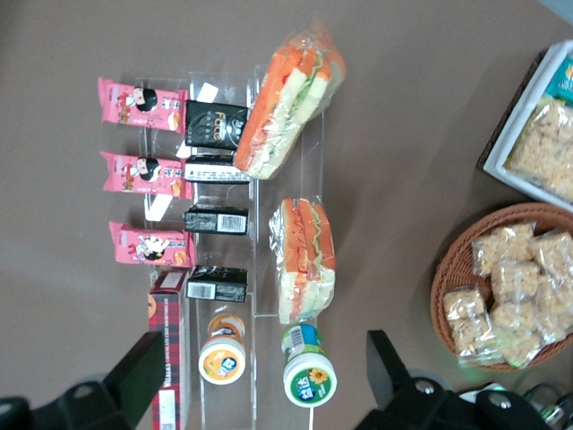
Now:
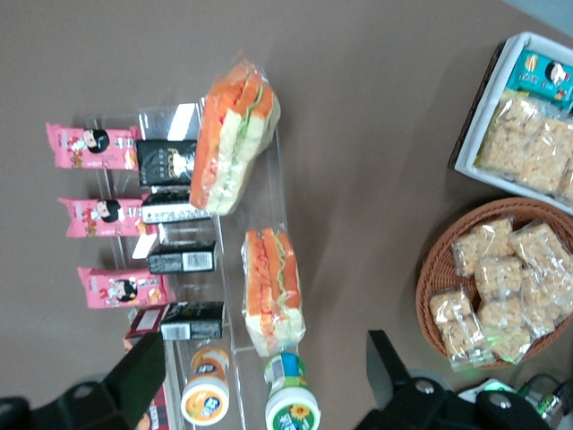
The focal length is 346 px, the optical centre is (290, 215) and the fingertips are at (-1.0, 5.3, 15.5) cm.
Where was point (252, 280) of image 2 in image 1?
[288, 241]
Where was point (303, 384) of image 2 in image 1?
[322, 352]
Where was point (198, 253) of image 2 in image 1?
[233, 215]
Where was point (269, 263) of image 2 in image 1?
[304, 229]
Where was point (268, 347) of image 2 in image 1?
[292, 312]
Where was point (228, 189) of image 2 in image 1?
[275, 152]
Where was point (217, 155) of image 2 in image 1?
[272, 115]
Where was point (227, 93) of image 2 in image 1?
[293, 55]
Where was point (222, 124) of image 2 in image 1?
[284, 83]
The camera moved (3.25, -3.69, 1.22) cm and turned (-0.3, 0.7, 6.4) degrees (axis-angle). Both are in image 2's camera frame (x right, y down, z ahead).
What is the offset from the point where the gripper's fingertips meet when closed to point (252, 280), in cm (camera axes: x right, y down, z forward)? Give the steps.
Match in image 1: (288, 241)
Lens distortion: small
Without the rotation = (288, 241) rotated by (0.3, -0.7, -6.4) degrees = (287, 239)
Disparity in y = 239 - 280 = -41 px
Pixels from centre = 239 - 215 = 24 px
Depth = (focal length * move down - pixels from centre * move ahead) / disparity = (346 * (-3.69) - 24 * 1.22) / (-41) = (-1276.74 - 29.28) / (-41) = -1306.02 / (-41) = 31.9 cm
Right of the camera = (x - centre x) * depth / focal length = (252 - 290) * 31.9 / 346 = -3.5 cm
Down from the camera = (y - centre y) * depth / focal length = (280 - 215) * 31.9 / 346 = 6.0 cm
Offset = (right, down, depth) - fingertips = (-3.5, 6.0, 31.9) - (-1.0, 5.3, 15.5) = (-2.5, 0.7, 16.4) cm
Between the fingers? no
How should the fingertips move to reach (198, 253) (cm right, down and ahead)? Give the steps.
Match in image 1: (233, 215)
Lens distortion: small
Without the rotation = (233, 215) rotated by (0.3, -0.7, -6.4) degrees = (229, 220)
Disparity in y = 220 - 253 = -33 px
Pixels from centre = 220 - 215 = 5 px
Depth = (focal length * move down - pixels from centre * move ahead) / disparity = (346 * (-3.69) - 5 * 1.22) / (-33) = (-1276.74 - 6.1) / (-33) = -1282.84 / (-33) = 38.9 cm
Right of the camera = (x - centre x) * depth / focal length = (198 - 290) * 38.9 / 346 = -10.3 cm
Down from the camera = (y - centre y) * depth / focal length = (253 - 215) * 38.9 / 346 = 4.3 cm
Offset = (right, down, depth) - fingertips = (-10.3, 4.3, 38.9) - (-1.0, 5.3, 15.5) = (-9.3, -1.0, 23.4) cm
Between the fingers? no
